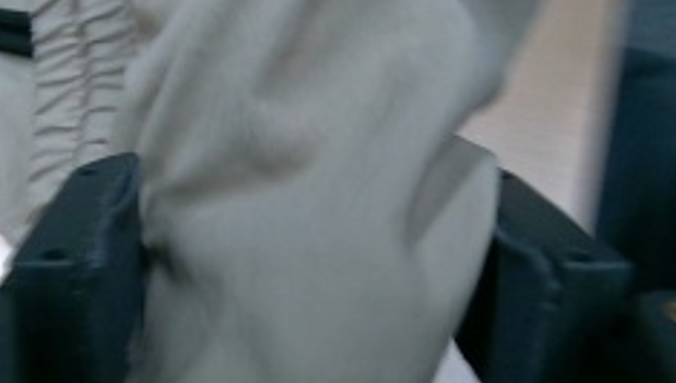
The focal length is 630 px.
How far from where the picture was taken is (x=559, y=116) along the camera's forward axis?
0.167 meters

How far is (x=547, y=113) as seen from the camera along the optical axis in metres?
0.167

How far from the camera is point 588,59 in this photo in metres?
0.176

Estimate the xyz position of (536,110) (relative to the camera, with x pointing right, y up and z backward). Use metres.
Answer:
(0.049, 0.020, -0.167)

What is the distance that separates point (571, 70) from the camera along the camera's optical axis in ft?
0.570

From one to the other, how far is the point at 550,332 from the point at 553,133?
9.5 cm

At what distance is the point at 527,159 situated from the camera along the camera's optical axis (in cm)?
16.0

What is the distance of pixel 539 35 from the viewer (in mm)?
179

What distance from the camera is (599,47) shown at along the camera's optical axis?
0.178 metres

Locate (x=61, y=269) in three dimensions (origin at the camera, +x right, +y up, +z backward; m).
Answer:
(-0.033, -0.009, -0.070)

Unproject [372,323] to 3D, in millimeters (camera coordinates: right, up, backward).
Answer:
(4, -18, -84)

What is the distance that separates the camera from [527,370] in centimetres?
8.1

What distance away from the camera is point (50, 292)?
2.75 inches
